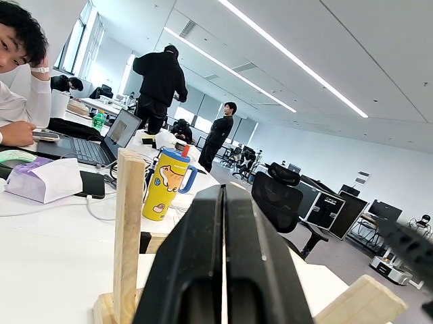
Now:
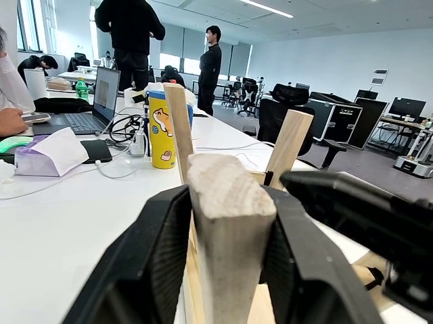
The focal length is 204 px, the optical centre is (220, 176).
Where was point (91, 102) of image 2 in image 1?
[103, 134]
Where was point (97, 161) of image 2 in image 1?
[89, 196]
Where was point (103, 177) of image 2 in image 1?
[89, 215]
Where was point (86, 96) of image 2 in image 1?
[101, 127]
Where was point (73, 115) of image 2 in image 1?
[81, 141]
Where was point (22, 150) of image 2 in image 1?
[21, 169]
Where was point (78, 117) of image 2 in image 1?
[85, 144]
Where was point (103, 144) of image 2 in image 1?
[100, 179]
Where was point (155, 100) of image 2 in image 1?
[166, 157]
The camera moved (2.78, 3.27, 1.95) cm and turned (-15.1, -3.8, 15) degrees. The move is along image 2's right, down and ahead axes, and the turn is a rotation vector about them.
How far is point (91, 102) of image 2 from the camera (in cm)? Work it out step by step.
Match in image 1: (103, 134)
Lens distortion: small
Corrected for the turn = (103, 134) rotated by (15.1, 3.8, -15) degrees = (99, 109)
Parallax in x = 99 - 91 = 8 px, too small to triangulate
Depth ~ 121.6 cm
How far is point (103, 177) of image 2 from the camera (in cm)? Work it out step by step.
Match in image 1: (89, 215)
Lens distortion: small
Corrected for the turn = (89, 215) rotated by (15.1, 3.8, -15) degrees = (118, 189)
Parallax in x = 118 - 103 = 15 px
Pixels from centre = 118 - 220 = -102 px
Depth = (focal length * move right - pixels from centre * move ahead) / parallax = (204 * 2.78 - (-102) * 1.95) / 15 = (567.12 - (-198.9)) / 15 = 766.02 / 15 = 51.1 cm
